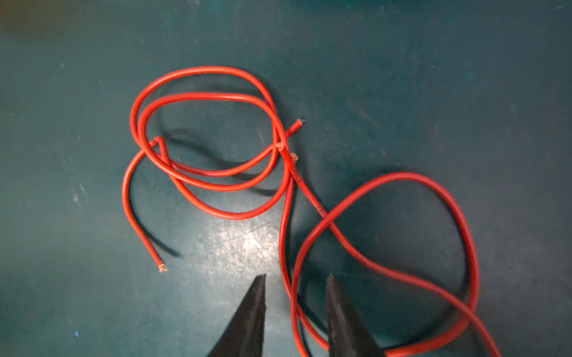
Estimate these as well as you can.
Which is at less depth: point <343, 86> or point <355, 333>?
point <355, 333>
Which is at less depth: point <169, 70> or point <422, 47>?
point <422, 47>
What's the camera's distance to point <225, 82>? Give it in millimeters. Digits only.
114
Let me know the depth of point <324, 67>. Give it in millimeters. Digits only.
102
